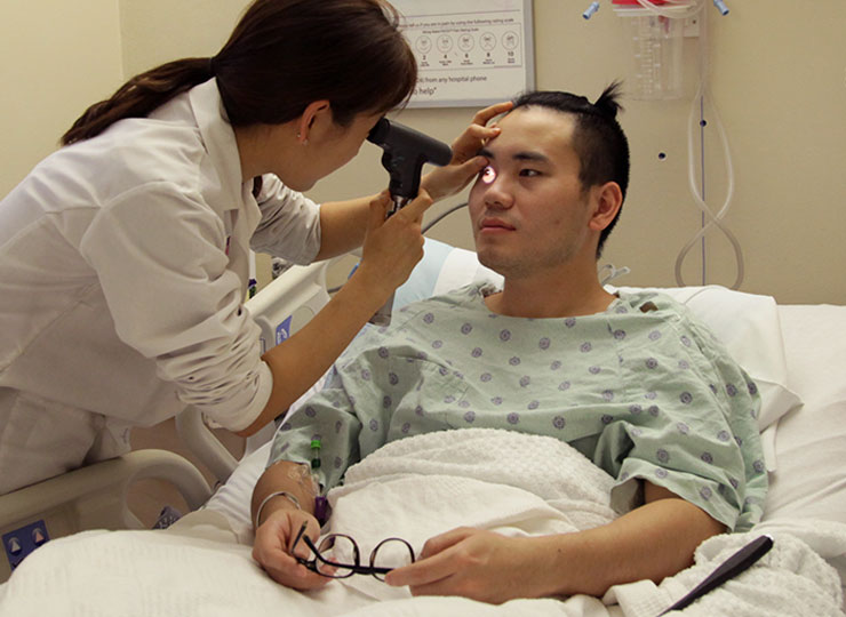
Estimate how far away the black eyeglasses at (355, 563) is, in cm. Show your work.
Edge pixels: (294, 546), (415, 561)
Actual size: about 18.3 cm
Size in the image = sqrt((415 - 294)^2 + (561 - 546)^2) = 122 px
Focal length: about 930 px
Distance from the camera = focal length * actual size / size in the image = 930 * 18.3 / 122 = 139.5 cm
